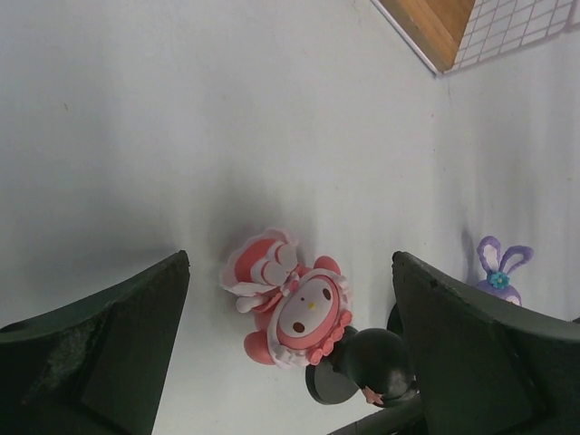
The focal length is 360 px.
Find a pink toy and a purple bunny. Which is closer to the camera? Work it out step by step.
Pink toy: pixel (299, 304), depth ~ 15.2 cm
Purple bunny: pixel (498, 266), depth ~ 27.1 cm
Compare the depths: 15.2 < 27.1
Closer to the camera: pink toy
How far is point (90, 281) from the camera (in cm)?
13.8
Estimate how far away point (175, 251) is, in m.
0.156
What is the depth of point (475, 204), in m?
0.287
